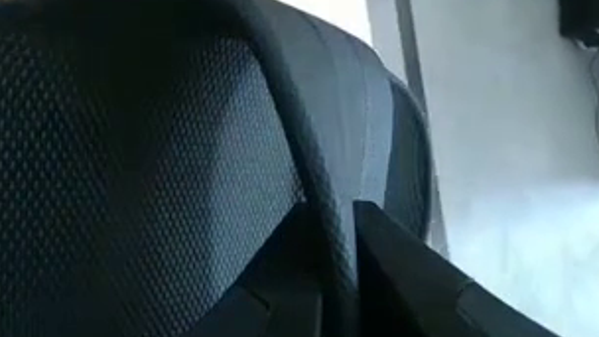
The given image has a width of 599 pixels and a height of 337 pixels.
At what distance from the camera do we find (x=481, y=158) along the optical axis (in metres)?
2.131

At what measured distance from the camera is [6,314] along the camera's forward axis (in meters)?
0.095

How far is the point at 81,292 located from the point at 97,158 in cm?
2.1

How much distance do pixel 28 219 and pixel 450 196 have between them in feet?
6.461

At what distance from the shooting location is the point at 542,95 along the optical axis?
243.4 centimetres

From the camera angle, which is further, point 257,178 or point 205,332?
point 257,178

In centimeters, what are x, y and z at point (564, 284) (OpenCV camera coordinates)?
(95.6, 41.6, 236.8)

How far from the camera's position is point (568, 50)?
2608 mm

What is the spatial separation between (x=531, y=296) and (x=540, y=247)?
0.185 m

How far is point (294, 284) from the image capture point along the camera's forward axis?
0.248 feet

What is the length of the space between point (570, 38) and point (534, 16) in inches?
9.68

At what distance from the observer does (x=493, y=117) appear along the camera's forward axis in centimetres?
220.5

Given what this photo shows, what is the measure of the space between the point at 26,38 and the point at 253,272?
0.052m

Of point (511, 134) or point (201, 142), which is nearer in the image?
point (201, 142)

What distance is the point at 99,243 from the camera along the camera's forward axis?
0.103 meters

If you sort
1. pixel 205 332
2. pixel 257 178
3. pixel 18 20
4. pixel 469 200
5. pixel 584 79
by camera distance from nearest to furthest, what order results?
1. pixel 205 332
2. pixel 18 20
3. pixel 257 178
4. pixel 469 200
5. pixel 584 79

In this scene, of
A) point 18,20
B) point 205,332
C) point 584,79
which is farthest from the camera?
point 584,79

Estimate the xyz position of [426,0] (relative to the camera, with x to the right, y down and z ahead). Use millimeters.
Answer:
(409, -541, 2041)

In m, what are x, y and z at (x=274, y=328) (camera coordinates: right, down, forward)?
(-0.003, 0.016, 0.066)

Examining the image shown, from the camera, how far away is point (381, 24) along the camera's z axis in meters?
1.890

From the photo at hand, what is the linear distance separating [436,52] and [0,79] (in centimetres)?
204.2

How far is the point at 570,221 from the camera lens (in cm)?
244.3

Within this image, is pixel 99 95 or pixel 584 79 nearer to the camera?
pixel 99 95
